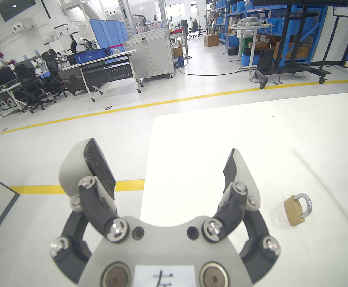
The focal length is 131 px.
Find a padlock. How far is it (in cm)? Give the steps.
Pixel: (295, 214)
Edges: (294, 195), (303, 221)
Size in the image = sqrt((303 - 294)^2 + (221 - 195)^2) = 28 px
Actual size ≈ 4.2 cm
Distance = focal length * actual size / size in the image = 131 * 4.2 / 28 = 19.7 cm
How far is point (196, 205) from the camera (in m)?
0.27
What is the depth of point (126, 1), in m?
3.53
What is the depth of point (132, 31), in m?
3.75
